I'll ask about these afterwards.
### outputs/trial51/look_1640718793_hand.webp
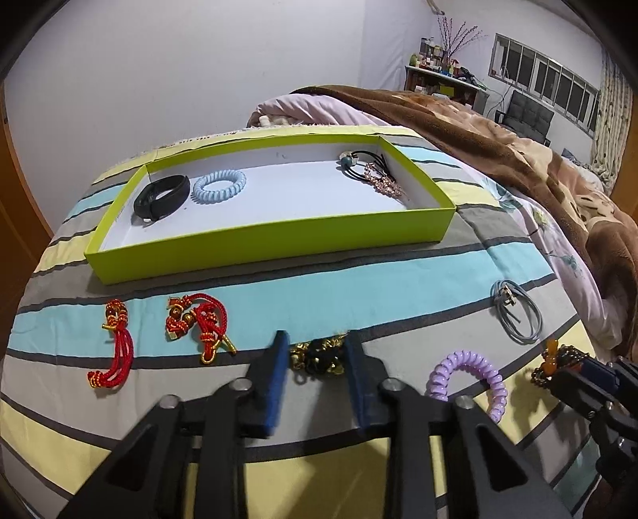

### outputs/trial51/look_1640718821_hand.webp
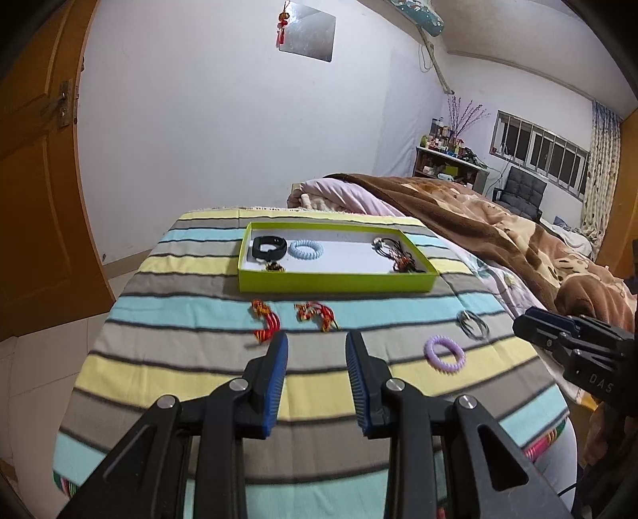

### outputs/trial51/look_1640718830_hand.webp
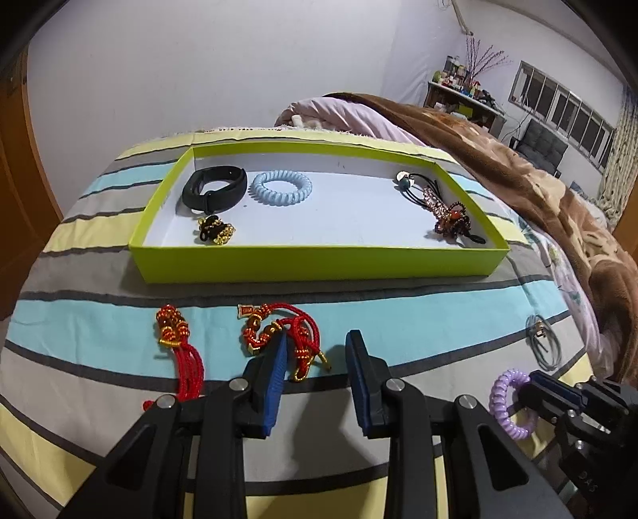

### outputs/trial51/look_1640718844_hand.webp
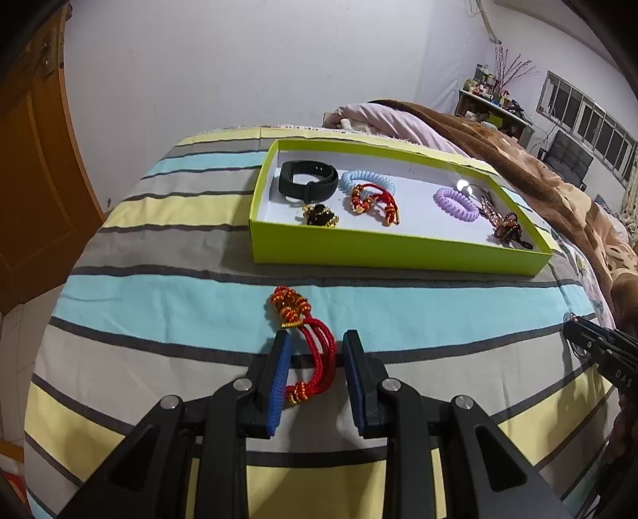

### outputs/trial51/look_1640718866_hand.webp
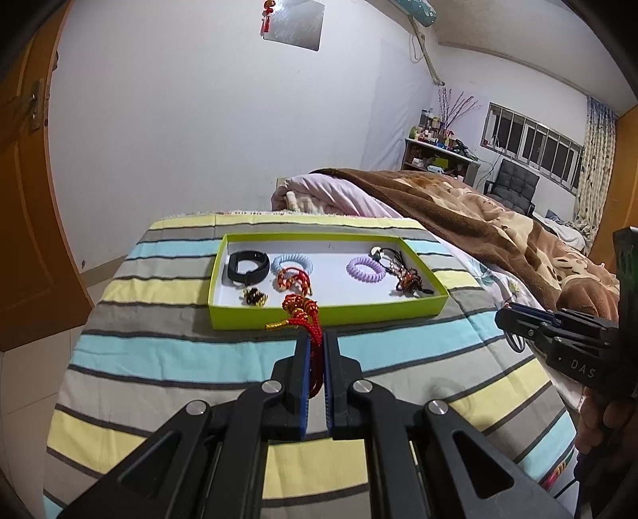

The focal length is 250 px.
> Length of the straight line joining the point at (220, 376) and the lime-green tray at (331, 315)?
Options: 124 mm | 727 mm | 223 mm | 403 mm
124 mm
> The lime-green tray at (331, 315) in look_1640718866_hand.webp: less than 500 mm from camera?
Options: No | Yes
Yes
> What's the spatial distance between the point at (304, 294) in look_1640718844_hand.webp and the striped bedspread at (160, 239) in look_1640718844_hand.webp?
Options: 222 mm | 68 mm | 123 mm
123 mm
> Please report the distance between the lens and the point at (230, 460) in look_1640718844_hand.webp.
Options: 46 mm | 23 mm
46 mm
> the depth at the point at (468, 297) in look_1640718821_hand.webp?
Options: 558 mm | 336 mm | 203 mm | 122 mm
336 mm
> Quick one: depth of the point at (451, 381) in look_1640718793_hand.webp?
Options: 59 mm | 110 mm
110 mm
